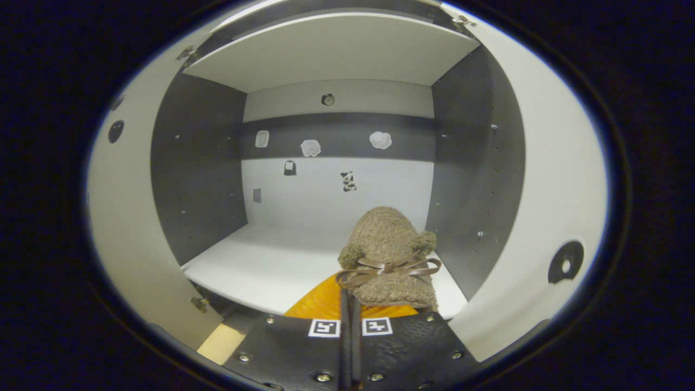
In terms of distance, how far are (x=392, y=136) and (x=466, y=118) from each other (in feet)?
0.599

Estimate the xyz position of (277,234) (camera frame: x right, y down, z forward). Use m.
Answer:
(-0.178, 0.100, 0.400)

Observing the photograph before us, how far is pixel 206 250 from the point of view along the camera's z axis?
274 mm

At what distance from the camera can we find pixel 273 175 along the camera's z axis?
0.413 m

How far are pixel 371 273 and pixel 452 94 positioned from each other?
14.12 inches

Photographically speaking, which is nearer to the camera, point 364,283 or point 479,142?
point 364,283

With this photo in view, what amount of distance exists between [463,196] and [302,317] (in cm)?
28.6

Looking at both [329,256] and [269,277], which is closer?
[269,277]

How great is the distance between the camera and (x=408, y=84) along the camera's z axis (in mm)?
327

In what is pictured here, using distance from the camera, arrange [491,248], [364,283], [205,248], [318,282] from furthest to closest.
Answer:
1. [205,248]
2. [318,282]
3. [491,248]
4. [364,283]

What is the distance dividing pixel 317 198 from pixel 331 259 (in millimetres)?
177

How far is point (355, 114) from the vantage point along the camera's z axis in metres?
0.359

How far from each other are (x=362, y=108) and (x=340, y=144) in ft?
0.371

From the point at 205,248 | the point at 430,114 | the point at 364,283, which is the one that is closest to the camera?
the point at 364,283

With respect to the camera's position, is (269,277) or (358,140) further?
(358,140)

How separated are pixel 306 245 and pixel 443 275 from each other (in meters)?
0.284

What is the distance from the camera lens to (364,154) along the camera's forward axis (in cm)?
38.3

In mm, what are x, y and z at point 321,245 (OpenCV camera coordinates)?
(-60, 115, 366)

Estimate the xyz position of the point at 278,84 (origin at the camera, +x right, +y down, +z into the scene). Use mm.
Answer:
(-185, -345, 341)

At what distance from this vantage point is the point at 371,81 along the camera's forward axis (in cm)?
33.4

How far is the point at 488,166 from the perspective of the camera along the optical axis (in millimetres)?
171

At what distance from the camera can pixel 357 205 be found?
1.371 ft

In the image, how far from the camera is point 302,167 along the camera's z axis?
40.2 cm
